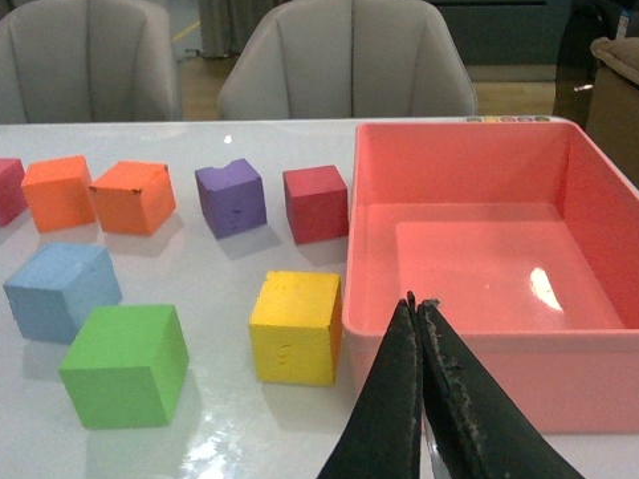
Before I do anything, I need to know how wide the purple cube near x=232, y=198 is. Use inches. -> approx. 2.7 in
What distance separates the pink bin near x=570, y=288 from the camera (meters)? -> approx. 0.497 m
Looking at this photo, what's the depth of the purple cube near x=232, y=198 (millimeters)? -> approx. 569 mm
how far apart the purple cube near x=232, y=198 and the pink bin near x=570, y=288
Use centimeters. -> approx. 35.3 cm
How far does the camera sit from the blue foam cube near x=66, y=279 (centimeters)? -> approx. 42.6 cm
